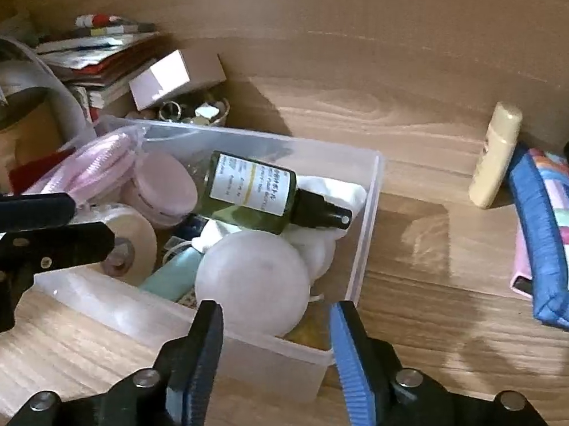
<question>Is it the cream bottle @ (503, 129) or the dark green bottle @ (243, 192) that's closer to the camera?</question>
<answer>The dark green bottle</answer>
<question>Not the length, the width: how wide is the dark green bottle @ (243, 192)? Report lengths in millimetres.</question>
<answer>37mm</answer>
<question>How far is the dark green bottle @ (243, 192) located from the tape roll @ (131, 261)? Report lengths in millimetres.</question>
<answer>99mm</answer>
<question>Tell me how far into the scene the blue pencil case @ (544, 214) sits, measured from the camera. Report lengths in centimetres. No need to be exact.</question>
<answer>21cm</answer>
